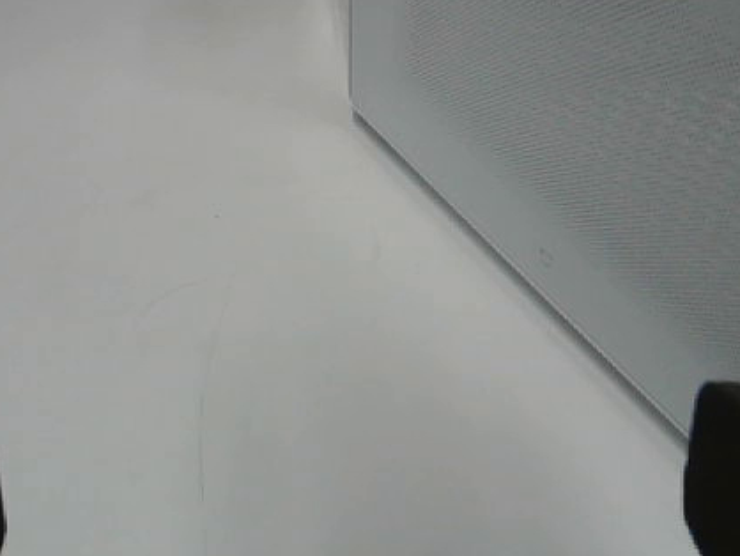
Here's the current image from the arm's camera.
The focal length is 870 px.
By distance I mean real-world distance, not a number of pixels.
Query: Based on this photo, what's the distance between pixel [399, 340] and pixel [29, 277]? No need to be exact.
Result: 200 mm
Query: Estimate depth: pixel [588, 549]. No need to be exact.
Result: 369 mm
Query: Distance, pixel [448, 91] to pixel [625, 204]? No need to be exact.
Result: 119 mm
